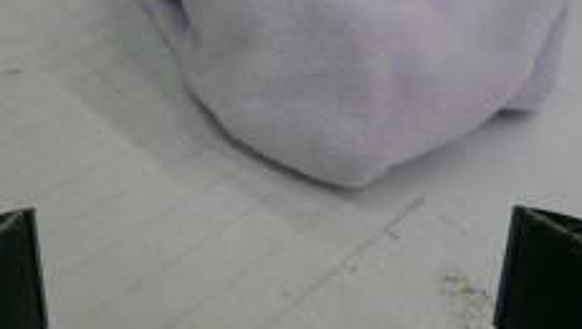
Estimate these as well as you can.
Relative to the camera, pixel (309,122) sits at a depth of 206 mm.
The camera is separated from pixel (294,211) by 203 mm.
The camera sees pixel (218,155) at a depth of 223 mm.
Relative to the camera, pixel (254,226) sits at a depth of 195 mm.
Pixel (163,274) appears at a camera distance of 175 mm.
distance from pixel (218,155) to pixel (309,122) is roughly 41 mm
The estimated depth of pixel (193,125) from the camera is 236 mm.
